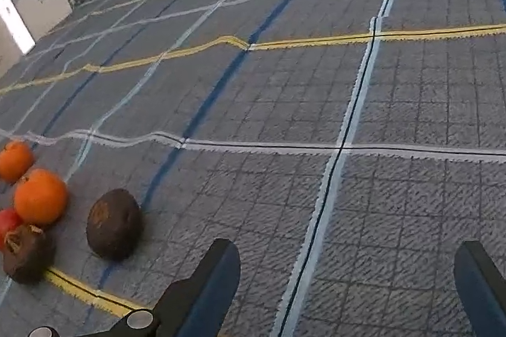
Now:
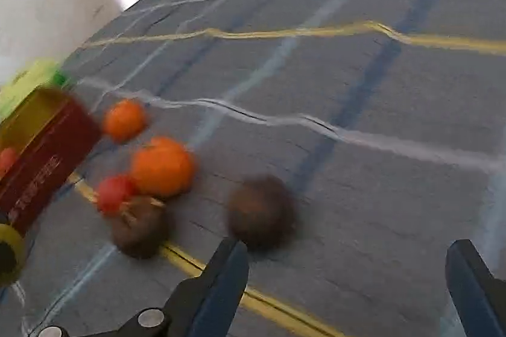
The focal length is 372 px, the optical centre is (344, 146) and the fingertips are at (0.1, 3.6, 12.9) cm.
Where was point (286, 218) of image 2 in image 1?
[136, 227]
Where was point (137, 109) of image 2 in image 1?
[24, 149]
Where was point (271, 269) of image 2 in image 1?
[123, 274]
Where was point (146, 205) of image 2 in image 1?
[27, 233]
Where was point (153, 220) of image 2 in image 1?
[33, 246]
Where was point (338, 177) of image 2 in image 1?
[181, 184]
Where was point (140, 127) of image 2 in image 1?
[26, 166]
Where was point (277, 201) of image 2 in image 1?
[124, 212]
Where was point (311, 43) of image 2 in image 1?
[171, 65]
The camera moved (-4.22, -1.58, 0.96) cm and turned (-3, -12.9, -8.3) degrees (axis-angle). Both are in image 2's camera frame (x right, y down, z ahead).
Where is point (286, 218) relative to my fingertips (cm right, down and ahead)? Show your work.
Same point in image 1: (136, 227)
Lens distortion: too large to triangulate
Estimated depth: about 16.8 cm
Right of the camera = (x - centre x) * depth / focal length = (286 - 344) * 16.8 / 372 = -2.6 cm
Down from the camera = (y - centre y) * depth / focal length = (218 - 146) * 16.8 / 372 = 3.3 cm
Offset = (right, down, depth) - fingertips = (-2.6, 3.3, 16.8) - (0.1, 3.6, 12.9) = (-2.7, -0.3, 3.9) cm
Is that point where the fingertips would close? no
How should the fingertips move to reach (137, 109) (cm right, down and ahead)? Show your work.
Same point in image 1: (24, 149)
Lens distortion: too large to triangulate
Estimated depth: about 27.4 cm
Right of the camera: about -17.2 cm
Down from the camera: about -3.1 cm
Offset = (right, down, depth) - fingertips = (-17.2, -3.1, 27.4) - (0.1, 3.6, 12.9) = (-17.3, -6.7, 14.5) cm
Is that point where the fingertips would close? no
